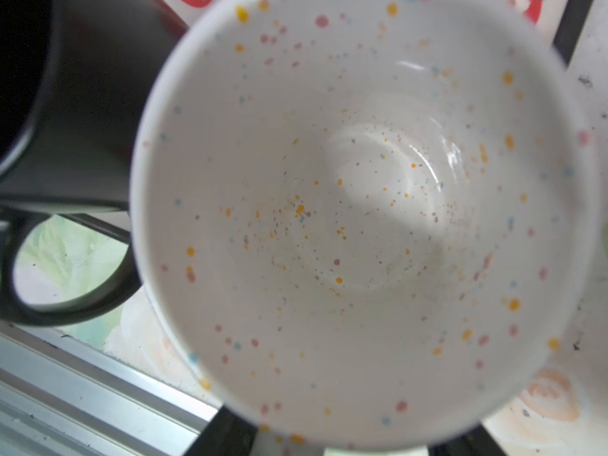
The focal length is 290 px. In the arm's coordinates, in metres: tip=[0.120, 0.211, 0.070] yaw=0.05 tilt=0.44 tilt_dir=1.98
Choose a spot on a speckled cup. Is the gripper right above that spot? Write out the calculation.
Speckled cup: pixel (363, 199)
Where the gripper would land: (358, 315)
Gap right in the image ~ 0.004 m
Gap up in the image ~ 0.058 m
Image right, in the arm's axes = (cos(yaw), sin(yaw)) = (cos(0.05), sin(0.05)) = (0.999, 0.050)
Image up, in the arm's axes = (-sin(yaw), cos(yaw)) = (-0.050, 0.999)
Move = gap right * image right + gap up * image up = 0.004 * (0.999, 0.050) + 0.058 * (-0.050, 0.999) = (0.001, 0.058) m
Target = tip + move = (0.120, 0.211) + (0.001, 0.058) = (0.121, 0.269) m
Length of the move = sqrt(0.001**2 + 0.058**2) = 0.058 m
Lined up (within 0.02 m)? 0.058 >= 0.02, so no
